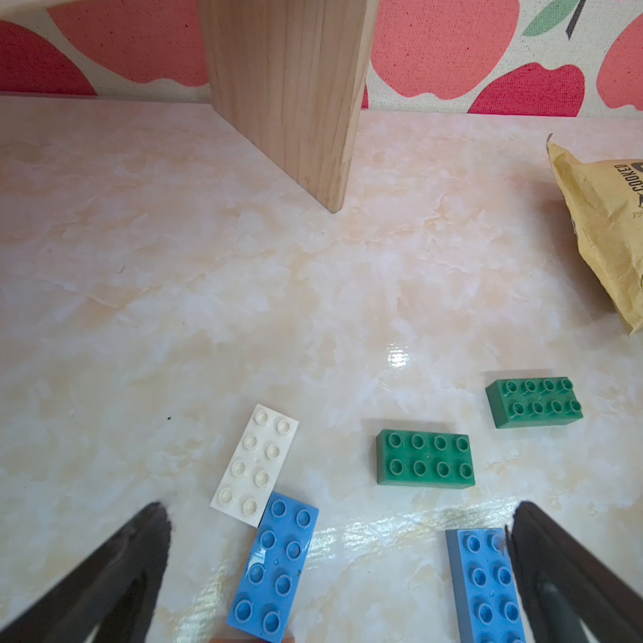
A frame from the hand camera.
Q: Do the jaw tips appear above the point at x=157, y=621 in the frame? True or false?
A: True
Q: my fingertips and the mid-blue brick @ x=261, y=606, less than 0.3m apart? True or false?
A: True
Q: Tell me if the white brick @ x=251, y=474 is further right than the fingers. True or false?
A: False
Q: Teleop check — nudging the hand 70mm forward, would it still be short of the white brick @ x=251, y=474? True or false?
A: True
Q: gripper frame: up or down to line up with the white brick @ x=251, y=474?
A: Down
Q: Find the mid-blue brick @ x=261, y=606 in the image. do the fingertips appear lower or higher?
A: Higher
